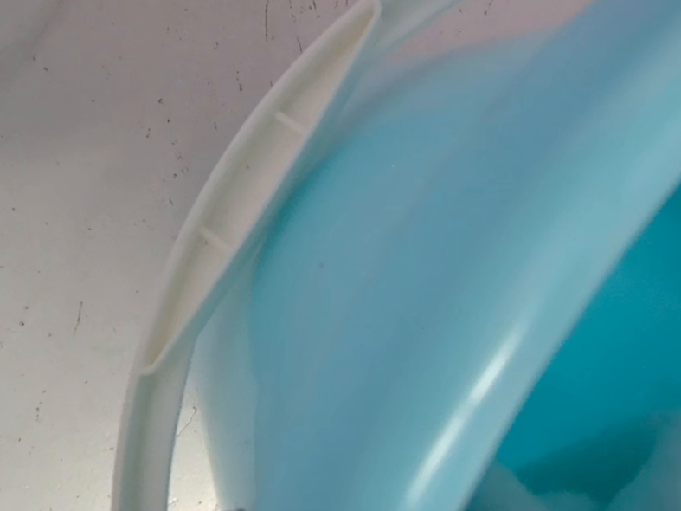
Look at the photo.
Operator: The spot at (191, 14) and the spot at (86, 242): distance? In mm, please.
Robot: around 110 mm
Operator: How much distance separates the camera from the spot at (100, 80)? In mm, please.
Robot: around 249 mm
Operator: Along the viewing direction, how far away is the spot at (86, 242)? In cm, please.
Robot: around 24.9 cm
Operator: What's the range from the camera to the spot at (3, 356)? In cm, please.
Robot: around 23.9 cm
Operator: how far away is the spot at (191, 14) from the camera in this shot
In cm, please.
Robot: around 26.2 cm
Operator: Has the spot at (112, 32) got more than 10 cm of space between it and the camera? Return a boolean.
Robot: true
